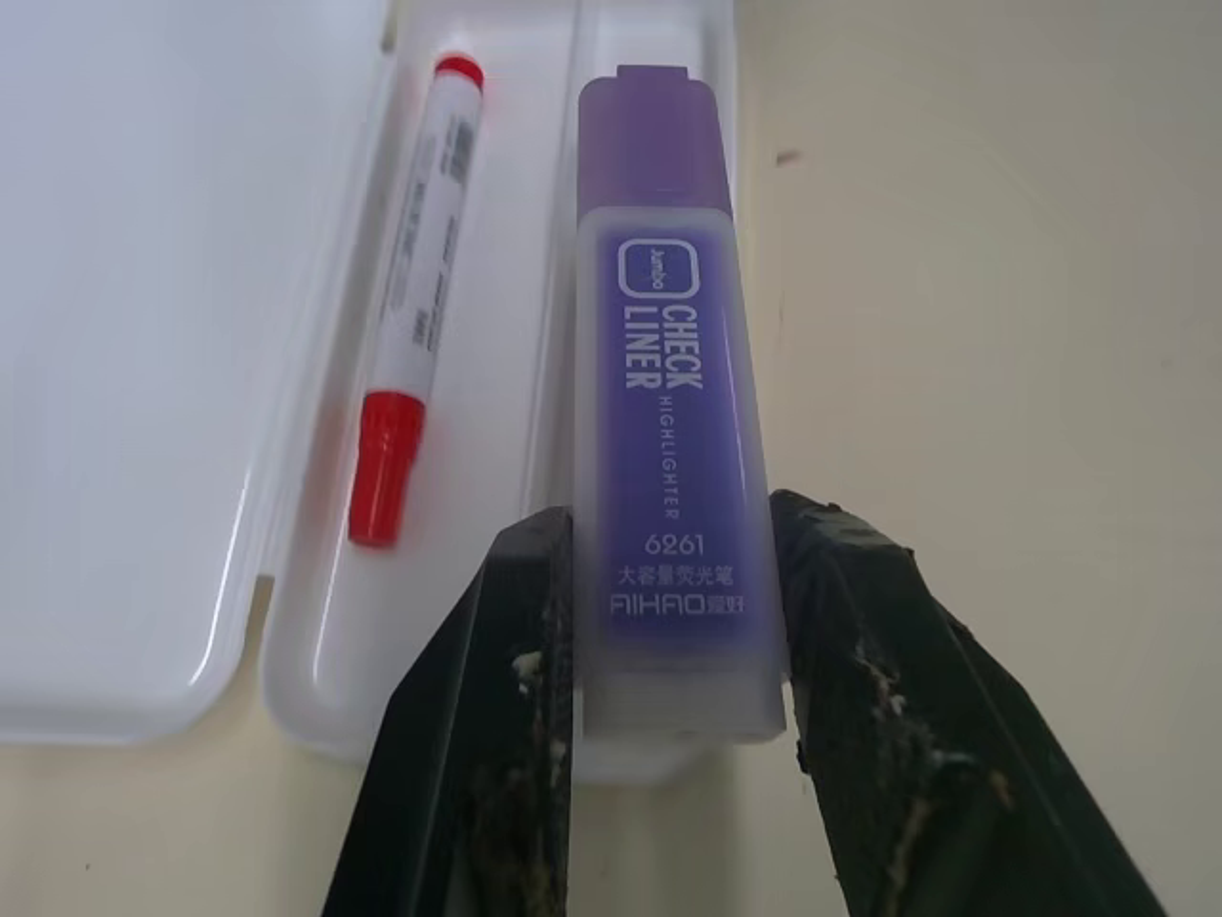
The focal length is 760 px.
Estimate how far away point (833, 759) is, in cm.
7.5
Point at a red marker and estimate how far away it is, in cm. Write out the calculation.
Position in the image: (411, 306)
Edges: (386, 295), (444, 307)
Size in pixels = √((444 - 386)² + (307 - 295)²) = 59 px
True size ≈ 1.3 cm
Depth = focal length × true size / size in pixels = 760 × 1.3 / 59 = 16.7 cm
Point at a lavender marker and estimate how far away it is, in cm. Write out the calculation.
Position in the image: (669, 438)
Edges: (574, 423), (756, 422)
Size in pixels = √((756 - 574)² + (423 - 422)²) = 182 px
True size ≈ 2.3 cm
Depth = focal length × true size / size in pixels = 760 × 2.3 / 182 = 9.6 cm
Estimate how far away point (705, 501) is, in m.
0.088
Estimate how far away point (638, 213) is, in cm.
11.0
